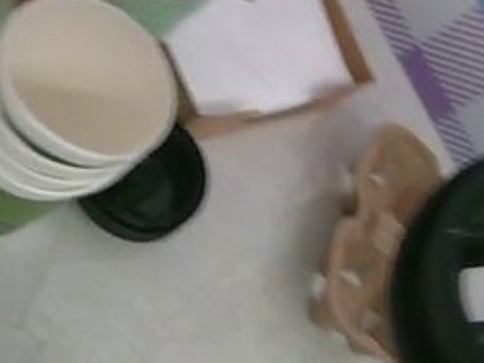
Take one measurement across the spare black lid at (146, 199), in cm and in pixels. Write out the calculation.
Real size ≈ 8.5 cm
Edge pixels: (107, 231), (203, 155)
Size in the image = √((203 − 107)² + (231 − 155)²) = 122 px
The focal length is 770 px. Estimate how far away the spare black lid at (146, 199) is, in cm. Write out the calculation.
Depth = focal length × real size ÷ size in the image = 770 × 8.5 ÷ 122 = 53.6 cm
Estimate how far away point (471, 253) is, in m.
0.176
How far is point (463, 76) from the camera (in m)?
0.860
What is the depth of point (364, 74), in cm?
68.0
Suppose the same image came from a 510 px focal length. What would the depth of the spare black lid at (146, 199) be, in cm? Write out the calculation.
Depth = focal length × real size ÷ size in the image = 510 × 8.5 ÷ 122 = 35.5 cm
